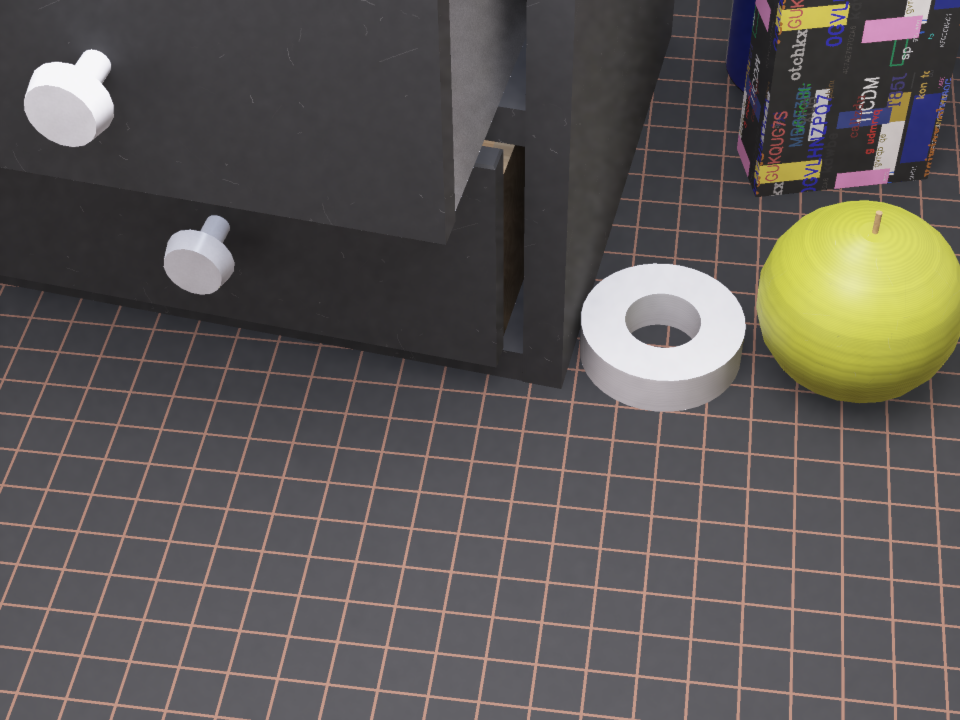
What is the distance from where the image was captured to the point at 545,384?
71.9 cm

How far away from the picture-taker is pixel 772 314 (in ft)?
2.24

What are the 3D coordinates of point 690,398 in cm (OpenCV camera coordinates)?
(8.7, 1.6, 70.5)

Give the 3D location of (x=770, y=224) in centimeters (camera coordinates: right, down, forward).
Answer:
(13.4, -6.2, 78.6)

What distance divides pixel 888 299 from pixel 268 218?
9.56 inches

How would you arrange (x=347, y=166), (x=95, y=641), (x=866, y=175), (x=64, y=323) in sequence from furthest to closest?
(x=866, y=175) > (x=64, y=323) > (x=95, y=641) > (x=347, y=166)

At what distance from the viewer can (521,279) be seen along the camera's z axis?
2.409 feet

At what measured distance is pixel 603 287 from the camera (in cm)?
73.2

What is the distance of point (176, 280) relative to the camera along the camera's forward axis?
671 mm

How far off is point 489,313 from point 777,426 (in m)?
0.13

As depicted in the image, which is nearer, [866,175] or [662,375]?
[662,375]

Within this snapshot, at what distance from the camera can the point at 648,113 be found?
33.16 inches

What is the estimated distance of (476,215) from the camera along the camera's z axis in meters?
0.64

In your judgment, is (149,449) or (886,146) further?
(886,146)

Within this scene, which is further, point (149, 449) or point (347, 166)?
point (149, 449)

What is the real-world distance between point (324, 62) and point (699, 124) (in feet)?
1.15

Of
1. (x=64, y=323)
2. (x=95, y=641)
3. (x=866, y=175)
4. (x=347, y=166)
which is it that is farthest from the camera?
(x=866, y=175)

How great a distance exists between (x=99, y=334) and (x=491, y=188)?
21.0cm

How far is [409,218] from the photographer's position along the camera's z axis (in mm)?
561

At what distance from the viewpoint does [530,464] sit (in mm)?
690

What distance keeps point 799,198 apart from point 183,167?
0.34 meters

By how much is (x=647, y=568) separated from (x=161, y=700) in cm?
18.8

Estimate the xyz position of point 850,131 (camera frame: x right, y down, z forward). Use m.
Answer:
(0.168, -0.104, 0.777)
